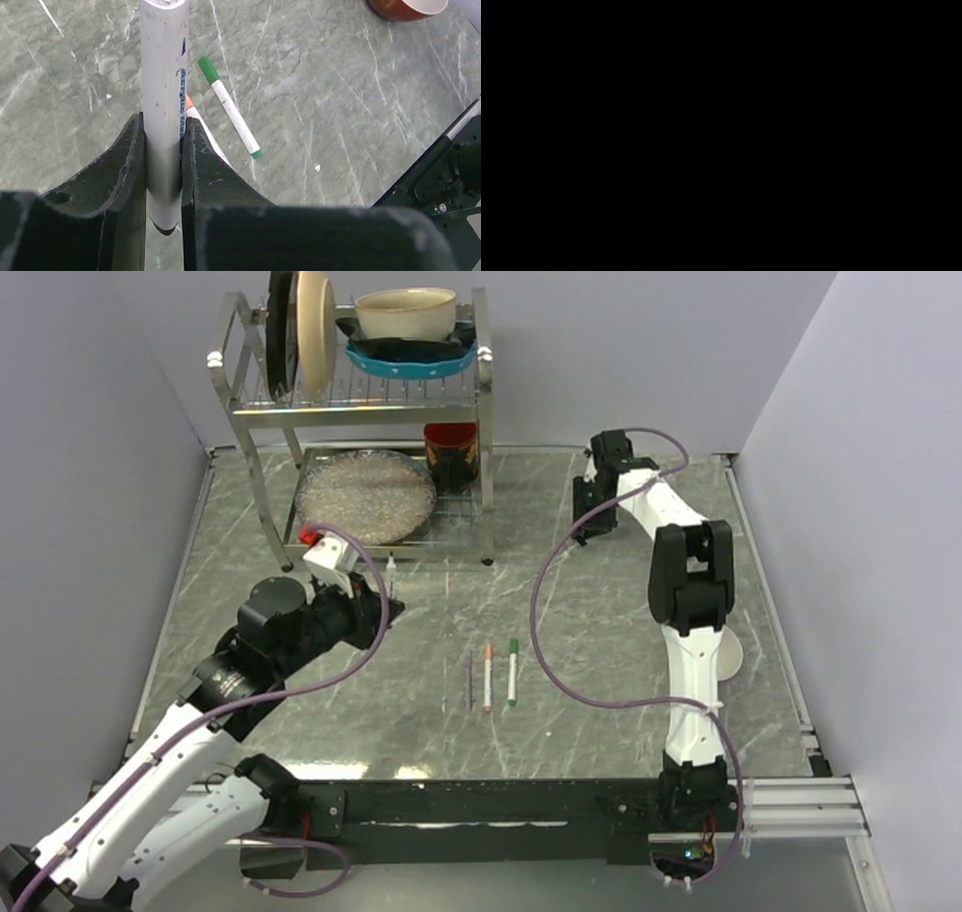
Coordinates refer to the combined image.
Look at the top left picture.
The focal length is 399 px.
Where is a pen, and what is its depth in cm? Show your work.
Pixel: (165, 45)
Edge pixels: (141, 71), (187, 71)
Size in pixels = 187 - 141 = 46 px
True size ≈ 1.2 cm
Depth = focal length · true size / size in pixels = 399 · 1.2 / 46 = 10.4 cm
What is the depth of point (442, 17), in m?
0.626
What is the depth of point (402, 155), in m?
0.494
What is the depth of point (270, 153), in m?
0.433
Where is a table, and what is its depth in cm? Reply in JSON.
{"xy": [320, 118], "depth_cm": 47.2}
